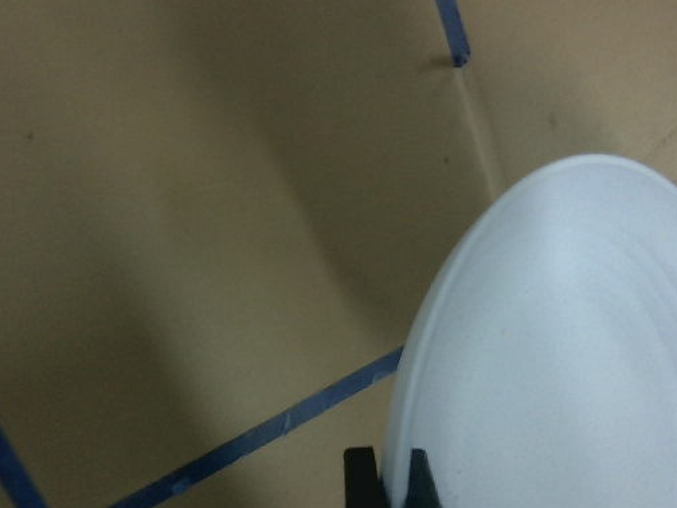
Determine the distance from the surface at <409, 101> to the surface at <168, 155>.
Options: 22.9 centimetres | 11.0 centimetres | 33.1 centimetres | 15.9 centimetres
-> 11.0 centimetres
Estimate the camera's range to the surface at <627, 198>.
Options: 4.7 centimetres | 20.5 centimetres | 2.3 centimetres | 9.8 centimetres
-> 20.5 centimetres
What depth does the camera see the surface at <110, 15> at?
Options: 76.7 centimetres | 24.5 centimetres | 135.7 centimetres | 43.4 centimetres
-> 24.5 centimetres
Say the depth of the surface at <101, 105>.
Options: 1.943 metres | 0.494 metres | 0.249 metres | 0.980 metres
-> 0.249 metres
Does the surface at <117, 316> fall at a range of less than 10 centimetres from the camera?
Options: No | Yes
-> No
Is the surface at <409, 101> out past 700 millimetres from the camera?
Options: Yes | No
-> No
